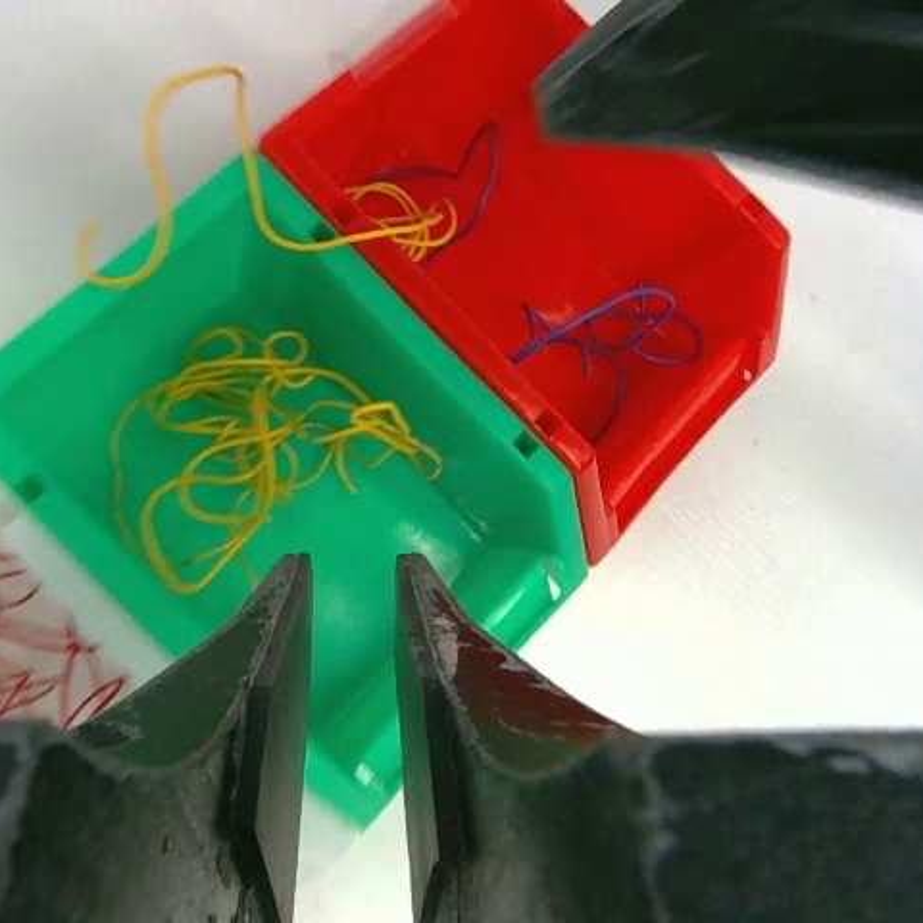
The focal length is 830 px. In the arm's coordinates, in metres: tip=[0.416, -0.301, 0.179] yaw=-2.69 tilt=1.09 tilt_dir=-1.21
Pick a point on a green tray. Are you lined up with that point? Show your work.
Green tray: at (489, 518)
Where the gripper would land if lowered straight down: (288, 600)
Error right in the picture ≈ 0.071 m
Error up in the picture ≈ 0.029 m
Picture right, in the arm's axes = (cos(yaw), sin(yaw)) = (cos(-2.69), sin(-2.69)) = (-0.900, -0.436)
Picture up, in the arm's axes = (-sin(yaw), cos(yaw)) = (0.436, -0.900)
Move = error right · picture right + error up · picture up = 0.071 · (-0.900, -0.436) + 0.029 · (0.436, -0.900) = (-0.051, -0.057) m
Goal = tip + move = (0.416, -0.301) + (-0.051, -0.057) = (0.365, -0.358) m
Distance to move = √((-0.051)² + (-0.057)²) = 0.076 m
Lined up (within 0.02 m)? 0.076 ≥ 0.02, so no
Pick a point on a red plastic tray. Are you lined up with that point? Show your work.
Red plastic tray: at (606, 220)
Where the gripper would land if lowered straight down: (288, 600)
Error right in the picture ≈ 0.123 m
Error up in the picture ≈ 0.147 m
Picture right, in the arm's axes = (cos(yaw), sin(yaw)) = (cos(-2.69), sin(-2.69)) = (-0.900, -0.436)
Picture up, in the arm's axes = (-sin(yaw), cos(yaw)) = (0.436, -0.900)
Move = error right · picture right + error up · picture up = 0.123 · (-0.900, -0.436) + 0.147 · (0.436, -0.900) = (-0.047, -0.186) m
Goal = tip + move = (0.416, -0.301) + (-0.047, -0.186) = (0.369, -0.487) m
Distance to move = √((-0.047)² + (-0.186)²) = 0.192 m
Lined up (within 0.02 m)? 0.192 ≥ 0.02, so no
